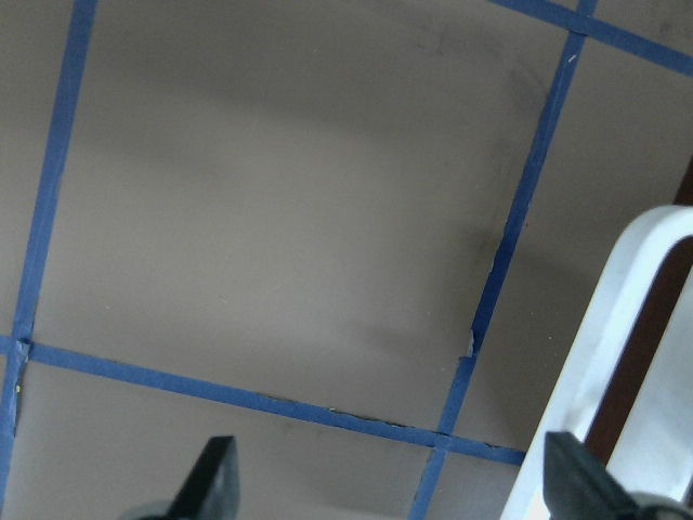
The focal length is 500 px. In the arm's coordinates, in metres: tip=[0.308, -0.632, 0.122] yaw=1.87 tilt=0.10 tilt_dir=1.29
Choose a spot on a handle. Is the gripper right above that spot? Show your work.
Handle: at (613, 356)
Going straight down, the gripper lands at: (352, 332)
Gap right in the picture ≈ 0.069 m
Gap up in the picture ≈ 0.029 m, ignoring height (the point only appears below the landing spot because of the viewpoint)
Picture right, in the arm's axes = (cos(yaw), sin(yaw)) = (cos(1.87), sin(1.87)) = (-0.295, 0.956)
Picture up, in the arm's axes = (-sin(yaw), cos(yaw)) = (-0.956, -0.295)
Move = gap right × picture right + gap up × picture up = 0.069 × (-0.295, 0.956) + 0.029 × (-0.956, -0.295) = (-0.048, 0.057) m
New position = tip + move = (0.308, -0.632) + (-0.048, 0.057) = (0.260, -0.575) m
Distance to move = √((-0.048)² + 0.057²) = 0.075 m
Lined up (within 0.02 m)? 0.075 ≥ 0.02, so no
